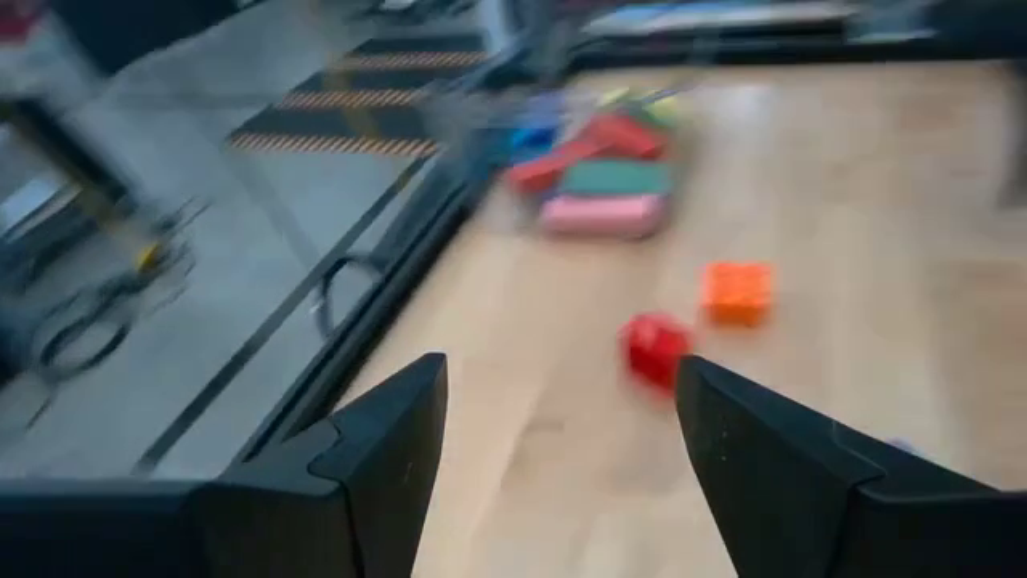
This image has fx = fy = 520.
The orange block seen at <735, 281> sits 290 millimeters from the camera.
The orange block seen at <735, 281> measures 35 millimeters across.
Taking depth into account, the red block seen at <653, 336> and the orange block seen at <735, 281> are 69 millimeters apart.
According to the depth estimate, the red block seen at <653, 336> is 258 millimeters from the camera.
